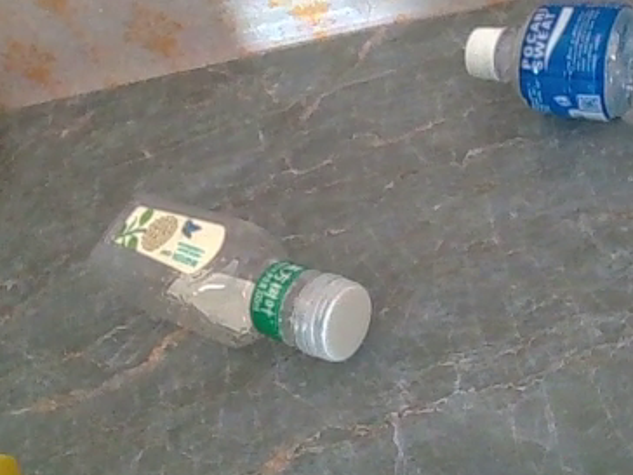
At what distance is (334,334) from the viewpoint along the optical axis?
320 mm

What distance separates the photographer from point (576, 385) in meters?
0.294

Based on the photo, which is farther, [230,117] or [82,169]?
[82,169]

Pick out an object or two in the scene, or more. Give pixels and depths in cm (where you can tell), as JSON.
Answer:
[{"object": "blue-labelled bottle", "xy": [616, 63], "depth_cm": 33.5}, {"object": "clear green-labelled bottle", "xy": [242, 286]}]

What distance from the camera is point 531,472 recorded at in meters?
0.280

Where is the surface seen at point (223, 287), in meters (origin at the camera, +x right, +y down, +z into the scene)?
(-0.046, 0.025, 0.345)

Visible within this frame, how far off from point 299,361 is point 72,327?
172 mm

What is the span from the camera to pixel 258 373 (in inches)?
14.45

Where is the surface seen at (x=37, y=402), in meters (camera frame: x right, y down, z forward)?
(-0.167, 0.099, 0.418)

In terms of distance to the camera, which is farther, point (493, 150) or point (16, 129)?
point (16, 129)

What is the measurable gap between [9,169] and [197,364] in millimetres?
325

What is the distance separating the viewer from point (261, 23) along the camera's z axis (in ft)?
1.823

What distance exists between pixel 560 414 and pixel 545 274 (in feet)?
0.245

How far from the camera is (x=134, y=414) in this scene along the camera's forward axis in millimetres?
384

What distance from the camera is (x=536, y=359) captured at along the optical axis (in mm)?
309

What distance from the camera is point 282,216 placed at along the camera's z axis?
436 mm

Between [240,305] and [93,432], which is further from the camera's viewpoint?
[93,432]

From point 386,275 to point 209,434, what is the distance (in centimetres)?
12.5
